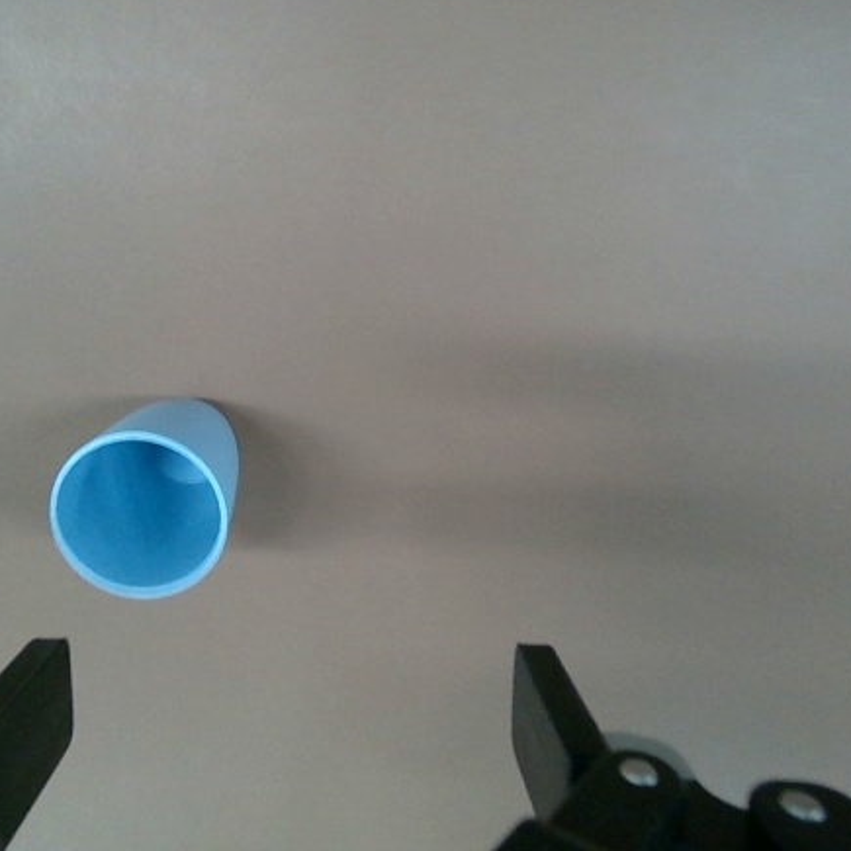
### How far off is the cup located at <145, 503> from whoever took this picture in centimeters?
40.3

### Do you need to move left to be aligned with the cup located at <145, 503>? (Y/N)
Y

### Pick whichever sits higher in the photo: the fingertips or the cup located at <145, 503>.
the cup located at <145, 503>

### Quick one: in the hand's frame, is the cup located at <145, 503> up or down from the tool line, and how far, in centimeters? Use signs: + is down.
3.1

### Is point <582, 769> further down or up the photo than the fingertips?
down

